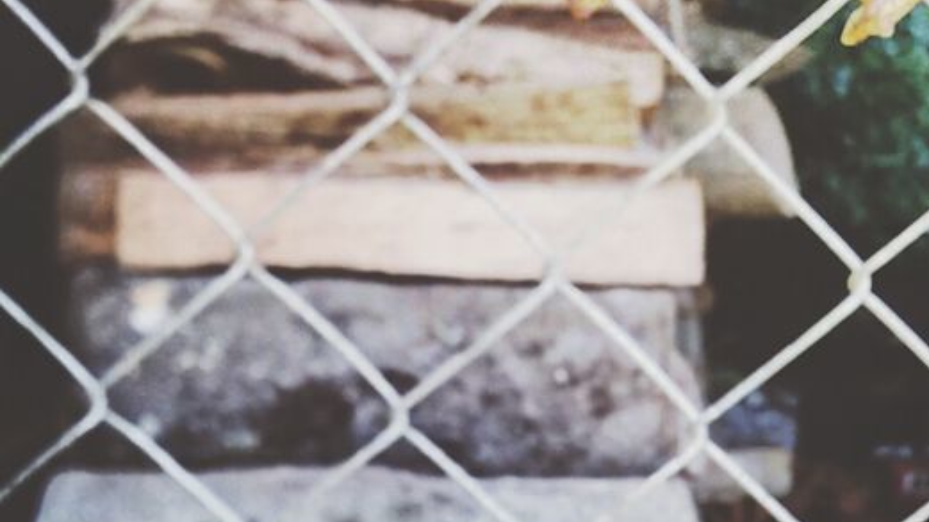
The camera is separated from the wooden plank at (391,227) by 82.1 centimeters.
By my estimate, the woodpile at (389,271) is 82.3 centimeters from the camera.
The segment joining the point at (534,45) and the woodpile at (389,271) has a length of 16.0 centimeters.
The point at (534,45) sits 85.1 centimeters from the camera.
The photo places the point at (166,298) at a depth of 81.6 centimeters.
The point at (277,143) is at a depth of 83.4 centimeters.
The range from the camera to the point at (264,88) is 83.6 centimeters.
Between the wooden plank at (391,227) and the point at (277,143), the distance is 8.7 centimeters.
